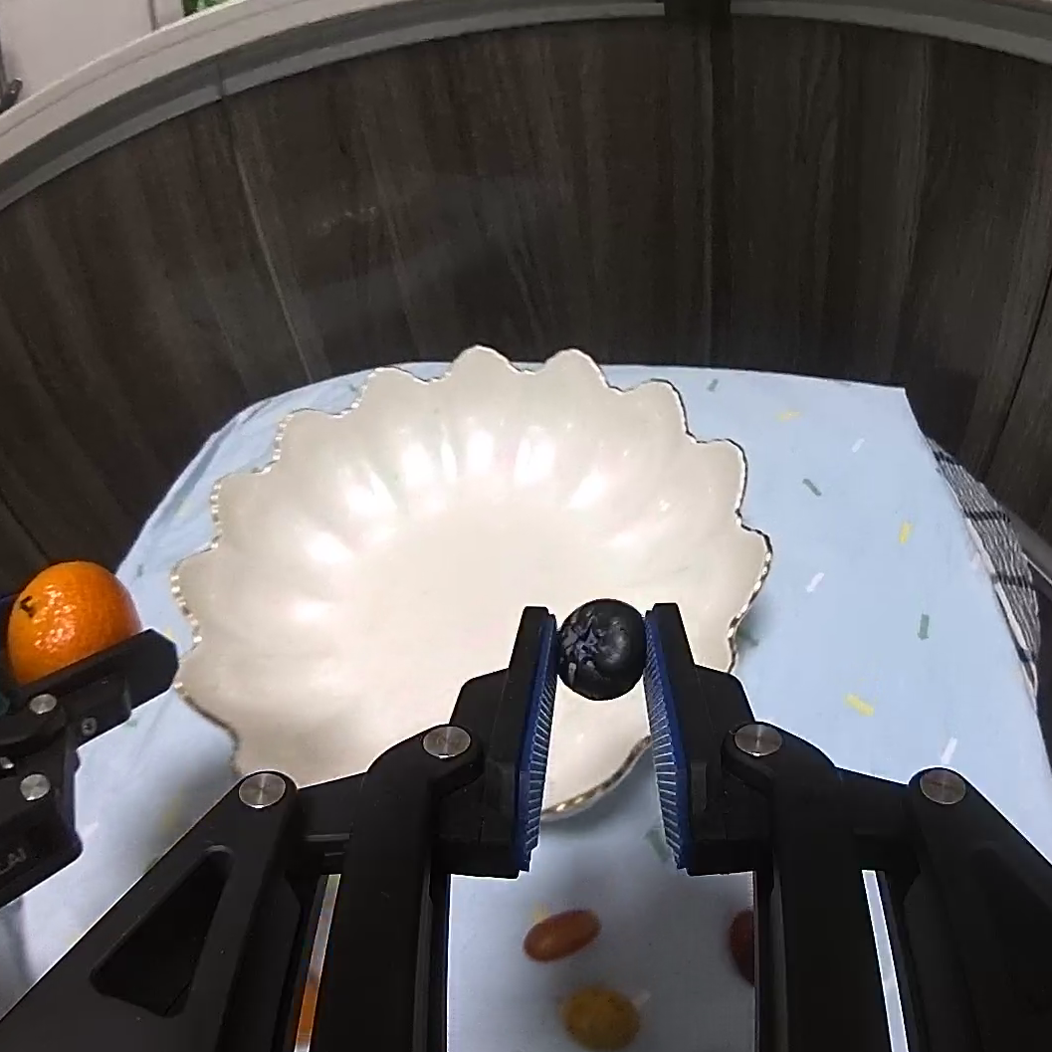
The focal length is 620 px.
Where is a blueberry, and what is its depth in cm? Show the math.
Position in the image: (601, 637)
Edge pixels: (602, 599), (602, 700)
Size in pixels = 700 - 599 = 101 px
Real size: about 2.0 cm
Depth = focal length * real size / size in pixels = 620 * 2.0 / 101 = 12.3 cm
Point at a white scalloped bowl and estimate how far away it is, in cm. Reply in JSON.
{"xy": [369, 569], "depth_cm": 33.1}
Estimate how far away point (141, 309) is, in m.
0.416
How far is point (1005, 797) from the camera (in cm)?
19.7
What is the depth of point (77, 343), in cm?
39.8
